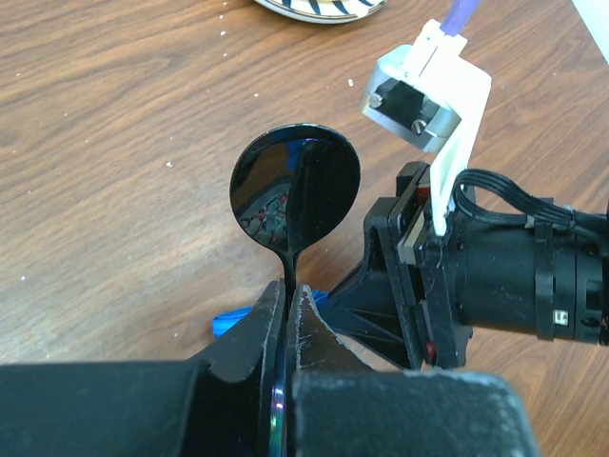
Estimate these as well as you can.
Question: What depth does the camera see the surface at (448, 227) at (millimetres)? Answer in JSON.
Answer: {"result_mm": 163}

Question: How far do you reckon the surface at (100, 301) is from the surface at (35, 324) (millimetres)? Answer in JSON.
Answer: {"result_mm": 35}

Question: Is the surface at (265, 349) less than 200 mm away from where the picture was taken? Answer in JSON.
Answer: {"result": true}

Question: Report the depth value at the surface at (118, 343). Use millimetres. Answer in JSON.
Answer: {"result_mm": 228}

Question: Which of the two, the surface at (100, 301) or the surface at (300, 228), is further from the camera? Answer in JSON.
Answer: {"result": "surface at (100, 301)"}

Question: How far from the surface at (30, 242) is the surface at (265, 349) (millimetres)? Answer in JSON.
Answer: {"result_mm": 213}

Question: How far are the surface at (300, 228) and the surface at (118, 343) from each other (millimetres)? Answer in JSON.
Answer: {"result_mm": 173}

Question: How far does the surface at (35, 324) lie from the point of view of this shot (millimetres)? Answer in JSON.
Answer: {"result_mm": 216}

